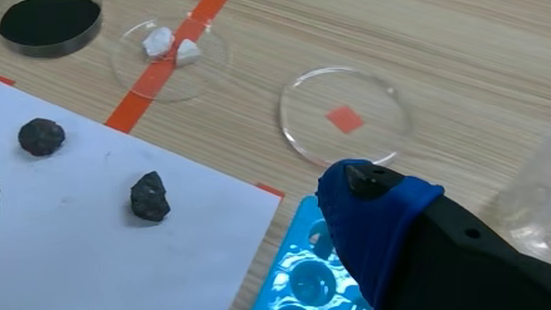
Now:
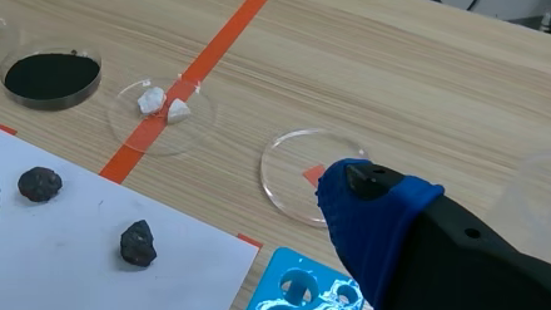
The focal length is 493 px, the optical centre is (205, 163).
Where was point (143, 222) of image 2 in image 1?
[154, 174]
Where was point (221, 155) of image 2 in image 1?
[236, 98]
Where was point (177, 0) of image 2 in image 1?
out of view
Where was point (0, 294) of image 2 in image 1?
[5, 255]
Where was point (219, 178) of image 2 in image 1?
[235, 124]
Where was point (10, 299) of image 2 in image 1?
[16, 260]
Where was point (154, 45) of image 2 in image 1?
out of view
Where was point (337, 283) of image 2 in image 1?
hidden
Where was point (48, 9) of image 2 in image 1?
out of view
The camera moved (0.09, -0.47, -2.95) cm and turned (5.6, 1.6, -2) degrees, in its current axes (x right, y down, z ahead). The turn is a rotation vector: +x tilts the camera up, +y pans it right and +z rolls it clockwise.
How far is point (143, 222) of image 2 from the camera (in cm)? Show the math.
In image 1: (154, 174)
Lens distortion: small
Corrected for the turn = (154, 174) rotated by (-5.6, -1.6, 2) degrees = (138, 221)
Shift in x = 138 - 143 = -5 px, too small to triangulate
Depth ≈ 33.4 cm
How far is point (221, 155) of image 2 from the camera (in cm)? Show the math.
In image 1: (236, 98)
Lens distortion: small
Corrected for the turn = (236, 98) rotated by (-5.6, -1.6, 2) degrees = (223, 147)
Shift in y = 147 - 155 = -8 px, too small to triangulate
Depth ≈ 39.6 cm
